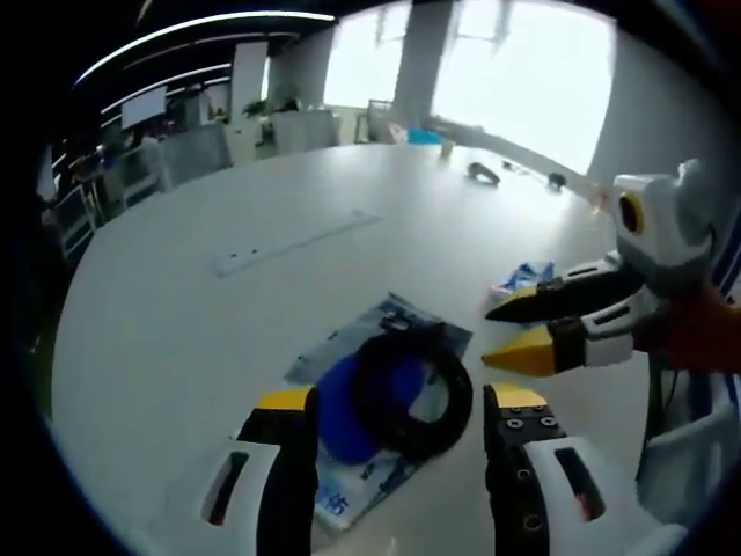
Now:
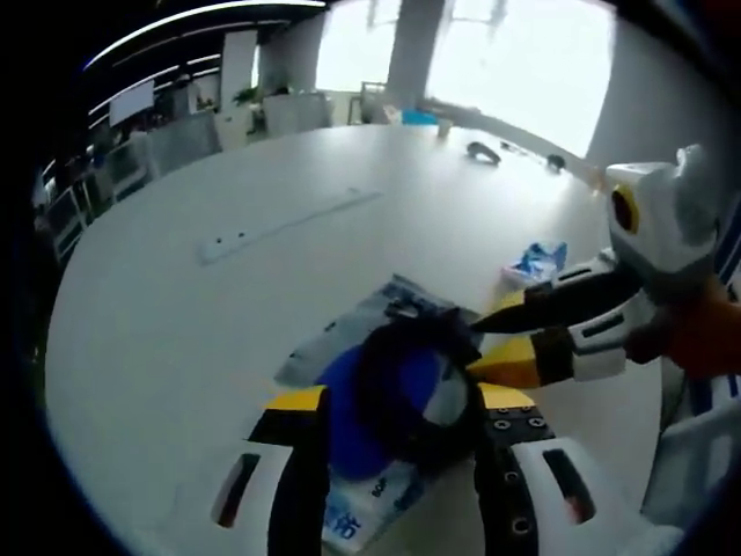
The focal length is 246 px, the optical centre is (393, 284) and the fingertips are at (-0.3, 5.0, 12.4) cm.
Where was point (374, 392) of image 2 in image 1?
[368, 391]
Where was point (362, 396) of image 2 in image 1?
[358, 394]
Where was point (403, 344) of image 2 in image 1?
[394, 352]
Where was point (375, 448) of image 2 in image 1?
[366, 438]
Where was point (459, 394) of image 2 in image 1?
[442, 396]
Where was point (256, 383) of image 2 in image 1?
[262, 385]
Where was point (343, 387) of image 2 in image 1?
[341, 386]
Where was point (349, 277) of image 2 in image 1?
[350, 293]
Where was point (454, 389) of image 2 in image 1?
[437, 392]
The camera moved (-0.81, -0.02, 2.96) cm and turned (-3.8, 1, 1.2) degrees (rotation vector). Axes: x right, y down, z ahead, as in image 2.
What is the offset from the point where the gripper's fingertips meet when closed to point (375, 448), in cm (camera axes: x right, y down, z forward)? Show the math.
Same point in image 1: (366, 438)
Lens distortion: noticeable, but triangulation still works here
With the camera's turn undone = (366, 438) rotated by (3.8, -1, -1.2) degrees = (366, 417)
Parallax in y = 417 - 448 = -31 px
Pixels from centre = 417 - 284 = 133 px
Depth = (focal length · move down - pixels from centre · move ahead) / parallax = (246 · (-0.02) - 133 · 2.96) / (-31) = (-4.92 - 393.68) / (-31) = -398.6 / (-31) = 12.9 cm
Right of the camera ≈ -1.1 cm
Down from the camera ≈ 10.2 cm
From the fingertips = (right, down, depth) - fingertips = (-1.1, 10.2, 12.9) - (-0.3, 5.0, 12.4) = (-0.8, 5.2, 0.5) cm
Between the fingers? no
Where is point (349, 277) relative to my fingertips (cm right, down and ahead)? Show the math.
Same point in image 1: (350, 293)
Lens distortion: small
With the camera's turn undone = (350, 293) rotated by (3.8, -1, -1.2) degrees = (346, 278)
Parallax in x = 346 - 349 = -3 px, too small to triangulate
Depth ≈ 25.3 cm
Right of the camera = (x - centre x) · depth / focal length = (349 - 393) · 25.3 / 246 = -4.5 cm
Down from the camera = (y - centre y) · depth / focal length = (277 - 284) · 25.3 / 246 = -0.7 cm
From the fingertips = (right, down, depth) - fingertips = (-4.5, -0.7, 25.3) - (-0.3, 5.0, 12.4) = (-4.2, -5.7, 12.9) cm
Between the fingers? no
